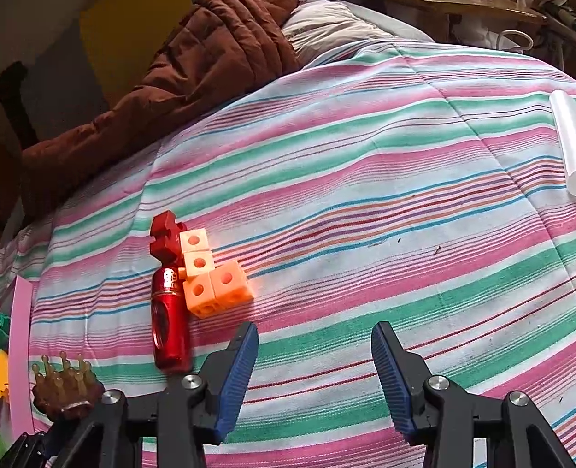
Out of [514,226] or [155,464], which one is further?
[514,226]

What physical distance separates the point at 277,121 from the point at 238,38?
176 mm

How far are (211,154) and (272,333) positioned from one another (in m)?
0.195

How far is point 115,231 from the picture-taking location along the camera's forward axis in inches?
10.15

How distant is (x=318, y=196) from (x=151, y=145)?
0.260 meters

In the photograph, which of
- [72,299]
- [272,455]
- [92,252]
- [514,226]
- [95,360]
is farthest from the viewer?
[92,252]

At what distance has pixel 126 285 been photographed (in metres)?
0.212

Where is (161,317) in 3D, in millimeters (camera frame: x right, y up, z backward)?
(-81, -51, -160)

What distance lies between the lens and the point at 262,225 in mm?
208

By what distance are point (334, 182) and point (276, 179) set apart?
1.92 inches

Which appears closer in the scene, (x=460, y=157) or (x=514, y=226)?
(x=514, y=226)

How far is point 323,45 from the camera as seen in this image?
371 mm

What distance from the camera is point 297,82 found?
0.305m

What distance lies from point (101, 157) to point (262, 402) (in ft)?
1.199

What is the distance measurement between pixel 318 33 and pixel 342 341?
0.463 m

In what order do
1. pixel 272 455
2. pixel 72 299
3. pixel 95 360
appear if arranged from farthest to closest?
1. pixel 72 299
2. pixel 95 360
3. pixel 272 455

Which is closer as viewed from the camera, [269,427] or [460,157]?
[269,427]

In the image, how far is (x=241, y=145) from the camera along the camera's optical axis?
27.0 centimetres

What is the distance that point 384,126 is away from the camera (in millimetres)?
234

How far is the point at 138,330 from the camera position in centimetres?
18.5

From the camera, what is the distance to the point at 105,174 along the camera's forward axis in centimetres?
34.2

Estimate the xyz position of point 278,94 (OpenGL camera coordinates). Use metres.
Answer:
(-0.014, 0.161, -0.301)

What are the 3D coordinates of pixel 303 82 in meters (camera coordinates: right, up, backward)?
(0.015, 0.181, -0.304)
